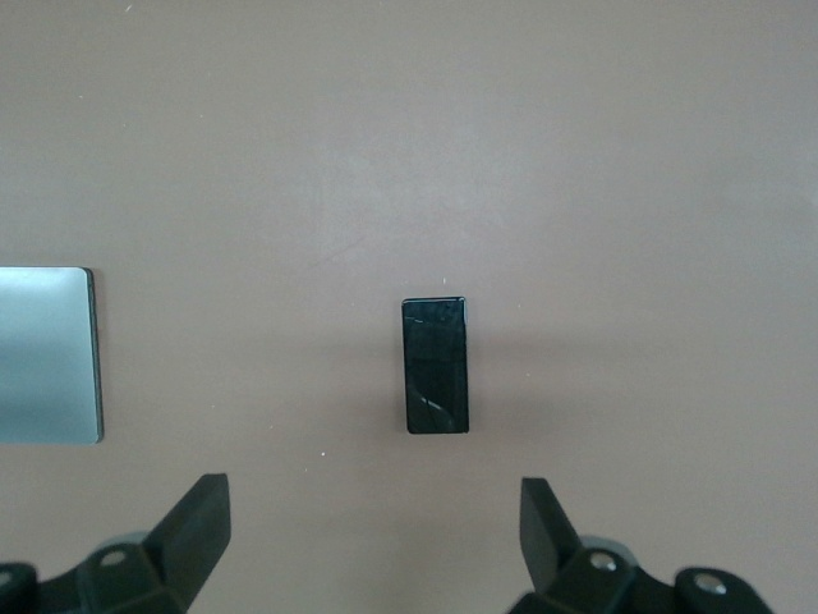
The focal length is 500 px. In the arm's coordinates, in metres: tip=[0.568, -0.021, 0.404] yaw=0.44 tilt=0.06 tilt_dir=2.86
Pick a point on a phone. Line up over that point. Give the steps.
Phone: pixel (436, 376)
Where the gripper would land: (415, 334)
Error right in the image ≈ 0.024 m
Error up in the image ≈ -0.049 m
Image right, in the arm's axes = (cos(yaw), sin(yaw)) = (cos(0.44), sin(0.44)) = (0.905, 0.426)
Image up, in the arm's axes = (-sin(yaw), cos(yaw)) = (-0.426, 0.905)
Move = error right · image right + error up · image up = 0.024 · (0.905, 0.426) + (-0.049) · (-0.426, 0.905) = (0.043, -0.034) m
New position = tip + move = (0.568, -0.021) + (0.043, -0.034) = (0.611, -0.055) m
Distance to move = √(0.043² + (-0.034)²) = 0.055 m
Already lined up (within 0.02 m)? 0.055 ≥ 0.02, so no
